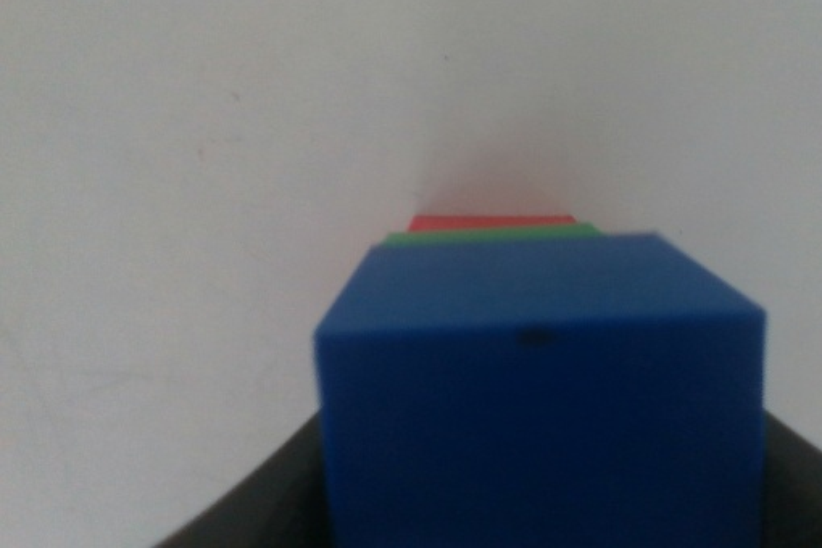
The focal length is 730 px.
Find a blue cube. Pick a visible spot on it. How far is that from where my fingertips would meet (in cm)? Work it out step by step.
Where the fingertips would meet: at (538, 447), depth ≈ 11.9 cm
Blue cube: at (540, 386), depth ≈ 8.5 cm
Forward = object depth − fingertip depth = 8.5 − 11.9 = -3.4 cm
Right of the fingertips ≈ -0.1 cm
Down from the fingertips ≈ -1.6 cm
Distance = √(forward² + right² + down²) = √((-3.4)² + (-0.1)² + (-1.6)²) = 3.8 cm
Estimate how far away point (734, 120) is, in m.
0.226
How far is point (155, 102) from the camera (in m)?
0.210
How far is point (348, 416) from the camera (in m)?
0.085
